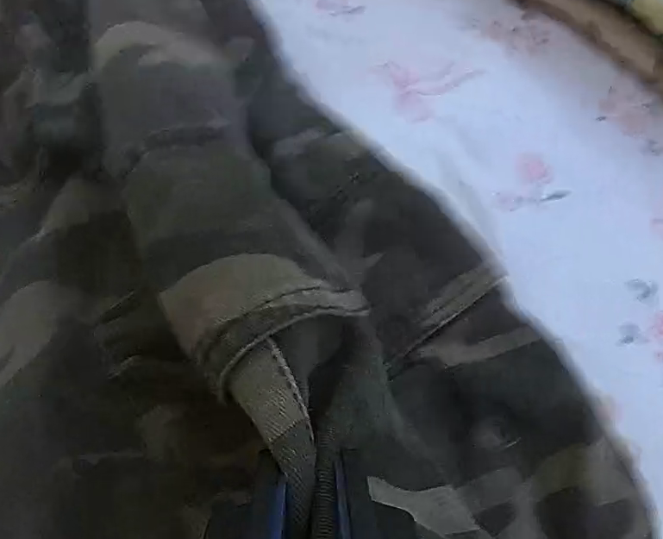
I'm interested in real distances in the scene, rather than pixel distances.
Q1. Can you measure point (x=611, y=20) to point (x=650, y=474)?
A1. approx 0.269 m

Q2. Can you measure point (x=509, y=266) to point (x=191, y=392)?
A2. approx 0.142 m

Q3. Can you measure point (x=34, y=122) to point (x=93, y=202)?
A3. approx 0.078 m

